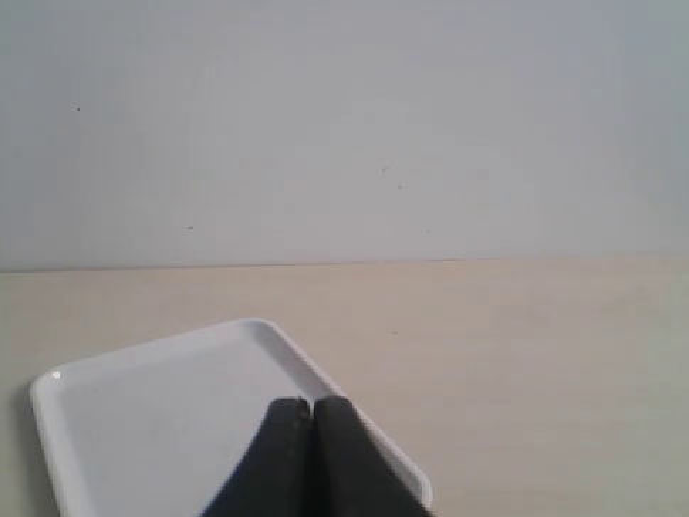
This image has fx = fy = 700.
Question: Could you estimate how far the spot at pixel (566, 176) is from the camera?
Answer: 68.6 cm

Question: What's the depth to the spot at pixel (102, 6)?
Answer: 57.1 cm

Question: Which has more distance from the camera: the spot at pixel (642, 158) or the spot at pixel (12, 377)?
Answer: the spot at pixel (642, 158)

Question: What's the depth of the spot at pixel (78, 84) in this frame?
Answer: 60.2 cm

